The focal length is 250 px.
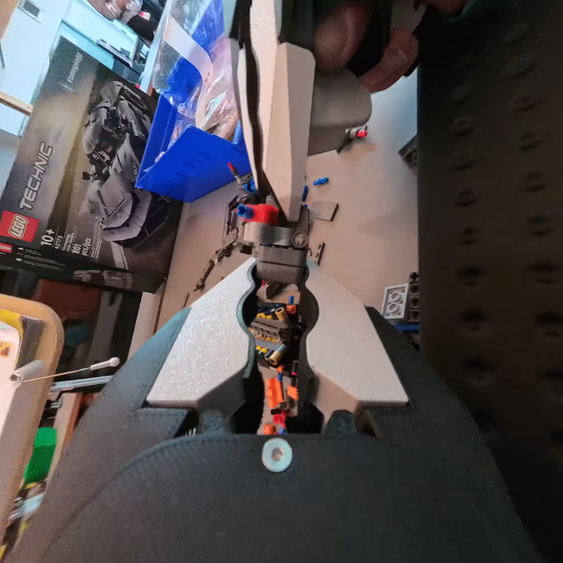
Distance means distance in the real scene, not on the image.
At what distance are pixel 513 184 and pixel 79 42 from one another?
794.7 centimetres

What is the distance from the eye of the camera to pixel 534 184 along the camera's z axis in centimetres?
11.3

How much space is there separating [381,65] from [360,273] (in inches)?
4.89

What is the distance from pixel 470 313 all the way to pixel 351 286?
0.274 ft

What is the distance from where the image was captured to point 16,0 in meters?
4.412

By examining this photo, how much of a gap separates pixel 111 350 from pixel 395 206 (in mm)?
1397

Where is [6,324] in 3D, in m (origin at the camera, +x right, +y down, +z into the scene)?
(-0.290, 0.046, 0.255)

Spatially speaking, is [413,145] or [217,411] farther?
[413,145]

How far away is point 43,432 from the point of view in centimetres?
157.2

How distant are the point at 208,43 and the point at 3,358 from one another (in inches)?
19.17

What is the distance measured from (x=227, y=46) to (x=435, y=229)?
389 millimetres

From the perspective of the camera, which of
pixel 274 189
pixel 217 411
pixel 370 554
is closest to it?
pixel 370 554

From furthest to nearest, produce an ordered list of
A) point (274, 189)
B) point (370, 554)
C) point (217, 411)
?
point (274, 189)
point (217, 411)
point (370, 554)

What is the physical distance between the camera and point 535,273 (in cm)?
10.5

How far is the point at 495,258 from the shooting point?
0.116 meters

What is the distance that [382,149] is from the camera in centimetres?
20.1

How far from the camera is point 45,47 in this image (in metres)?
4.753

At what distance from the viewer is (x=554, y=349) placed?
0.097 meters

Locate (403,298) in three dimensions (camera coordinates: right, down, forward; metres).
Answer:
(0.077, 0.011, 0.157)

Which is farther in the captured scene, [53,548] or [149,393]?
[149,393]

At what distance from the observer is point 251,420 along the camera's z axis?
0.220 metres

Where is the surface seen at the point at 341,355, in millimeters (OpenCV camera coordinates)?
(18, 23, 75)

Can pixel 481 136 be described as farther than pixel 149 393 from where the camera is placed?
Yes
